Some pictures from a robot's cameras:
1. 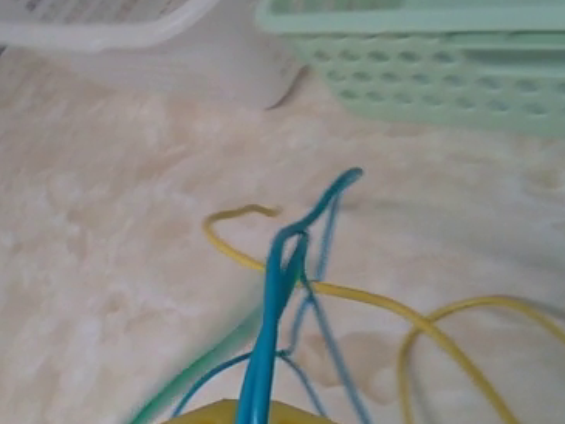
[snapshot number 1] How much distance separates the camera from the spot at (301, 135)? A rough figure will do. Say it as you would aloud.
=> Thirty-four centimetres.
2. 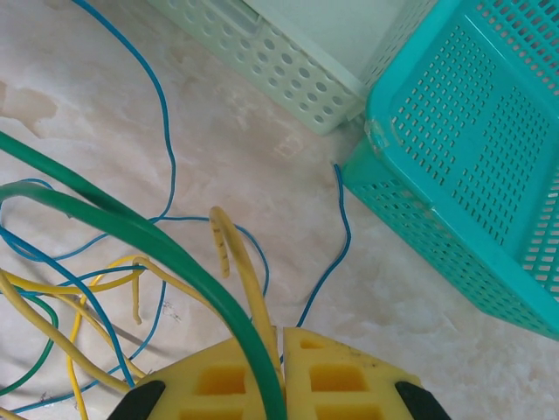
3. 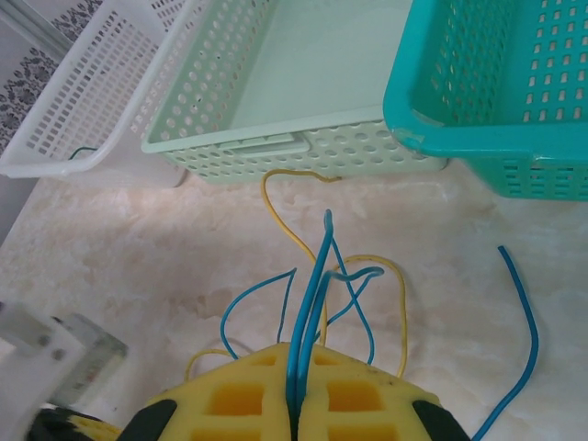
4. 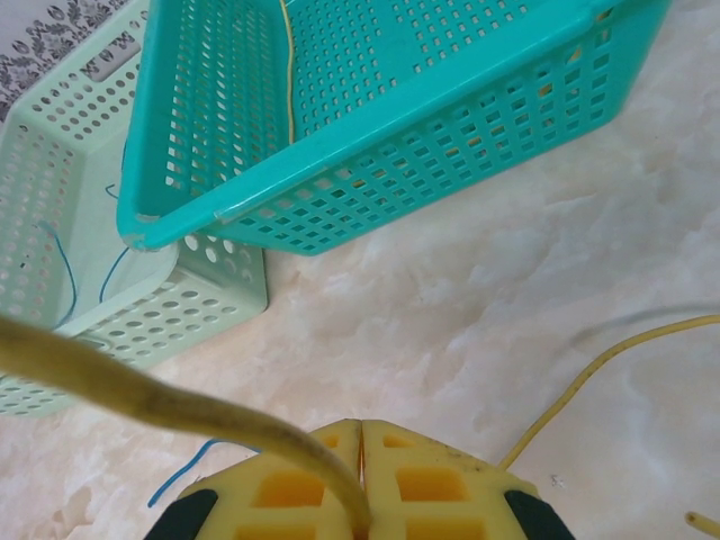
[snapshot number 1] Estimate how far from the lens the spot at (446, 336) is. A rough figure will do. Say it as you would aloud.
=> Twenty-four centimetres.
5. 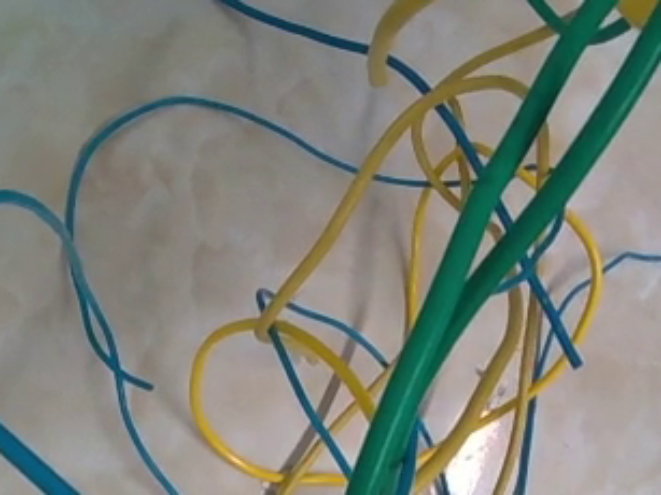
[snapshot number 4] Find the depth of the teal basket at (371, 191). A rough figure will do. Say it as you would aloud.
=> Twenty-one centimetres.
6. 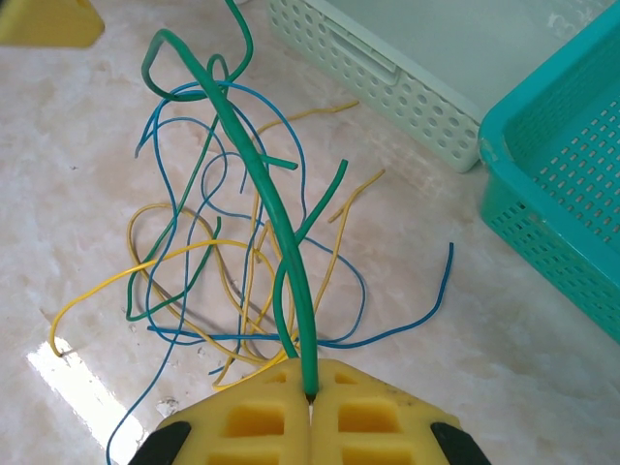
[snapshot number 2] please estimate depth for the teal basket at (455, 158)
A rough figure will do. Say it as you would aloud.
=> Thirty-four centimetres.
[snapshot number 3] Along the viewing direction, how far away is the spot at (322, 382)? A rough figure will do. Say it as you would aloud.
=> Seven centimetres.
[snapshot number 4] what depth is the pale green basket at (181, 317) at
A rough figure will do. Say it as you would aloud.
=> Twenty-five centimetres.
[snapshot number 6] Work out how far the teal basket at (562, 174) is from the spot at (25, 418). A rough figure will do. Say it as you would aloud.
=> Forty-five centimetres.
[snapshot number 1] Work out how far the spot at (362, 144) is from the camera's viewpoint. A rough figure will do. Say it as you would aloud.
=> Thirty-one centimetres.
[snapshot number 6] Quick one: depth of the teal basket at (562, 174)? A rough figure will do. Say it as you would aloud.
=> Thirty-two centimetres.
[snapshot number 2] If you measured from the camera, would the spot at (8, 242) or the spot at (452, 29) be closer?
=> The spot at (8, 242).
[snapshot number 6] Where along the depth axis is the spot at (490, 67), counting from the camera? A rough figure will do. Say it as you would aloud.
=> Thirty-six centimetres.
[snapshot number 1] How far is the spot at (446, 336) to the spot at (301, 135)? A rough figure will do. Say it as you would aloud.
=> Fourteen centimetres.
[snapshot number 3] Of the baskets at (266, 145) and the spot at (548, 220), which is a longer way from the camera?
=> The baskets at (266, 145).
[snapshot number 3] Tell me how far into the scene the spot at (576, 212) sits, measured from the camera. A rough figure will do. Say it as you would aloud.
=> Twenty centimetres.
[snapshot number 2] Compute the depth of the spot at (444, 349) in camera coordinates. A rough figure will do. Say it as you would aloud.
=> Twenty-nine centimetres.
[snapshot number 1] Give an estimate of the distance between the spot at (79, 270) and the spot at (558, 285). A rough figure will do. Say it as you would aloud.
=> Twenty-six centimetres.
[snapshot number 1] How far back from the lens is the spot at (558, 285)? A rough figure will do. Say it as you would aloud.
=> Twenty-three centimetres.
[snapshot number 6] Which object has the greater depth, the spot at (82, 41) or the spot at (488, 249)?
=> The spot at (488, 249).
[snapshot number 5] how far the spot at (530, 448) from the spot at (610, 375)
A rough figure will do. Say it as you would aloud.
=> Four centimetres.
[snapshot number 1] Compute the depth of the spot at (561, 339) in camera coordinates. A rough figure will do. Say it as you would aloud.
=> Twenty-two centimetres.
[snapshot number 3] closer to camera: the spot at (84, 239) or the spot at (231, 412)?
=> The spot at (231, 412).
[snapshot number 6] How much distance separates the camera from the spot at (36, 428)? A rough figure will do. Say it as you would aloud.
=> Twenty-six centimetres.
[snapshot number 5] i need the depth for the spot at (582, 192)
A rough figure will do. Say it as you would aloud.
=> Thirty-one centimetres.
